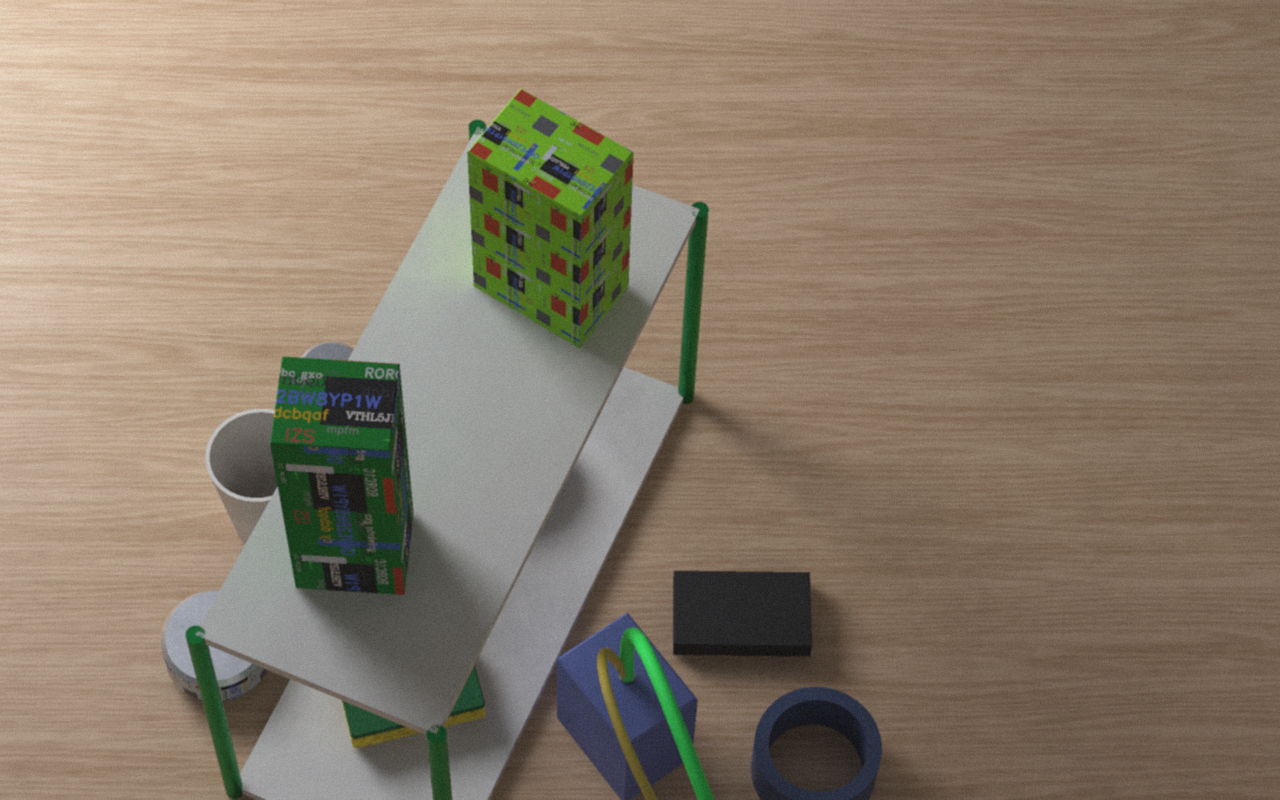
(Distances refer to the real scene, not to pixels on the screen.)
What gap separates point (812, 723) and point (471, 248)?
0.47 meters

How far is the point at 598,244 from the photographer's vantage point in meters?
2.08

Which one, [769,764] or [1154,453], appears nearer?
[769,764]

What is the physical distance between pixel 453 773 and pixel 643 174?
0.58 m

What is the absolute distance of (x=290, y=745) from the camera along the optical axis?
7.582 feet

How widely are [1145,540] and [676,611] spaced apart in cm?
39.2

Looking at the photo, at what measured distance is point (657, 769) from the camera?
229.1cm

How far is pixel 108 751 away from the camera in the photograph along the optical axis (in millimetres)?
2316

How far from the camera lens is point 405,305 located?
7.178 ft

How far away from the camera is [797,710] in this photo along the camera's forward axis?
2.31 metres

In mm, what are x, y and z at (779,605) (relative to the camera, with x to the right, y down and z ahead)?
(111, 163, 2369)

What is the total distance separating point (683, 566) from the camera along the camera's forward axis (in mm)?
2406

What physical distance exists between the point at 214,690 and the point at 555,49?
777 millimetres

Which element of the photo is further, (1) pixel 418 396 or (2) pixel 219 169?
(2) pixel 219 169

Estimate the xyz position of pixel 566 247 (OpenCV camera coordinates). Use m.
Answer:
(-0.051, -0.106, 2.065)

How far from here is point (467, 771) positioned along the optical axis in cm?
230.4

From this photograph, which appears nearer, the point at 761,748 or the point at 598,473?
the point at 761,748
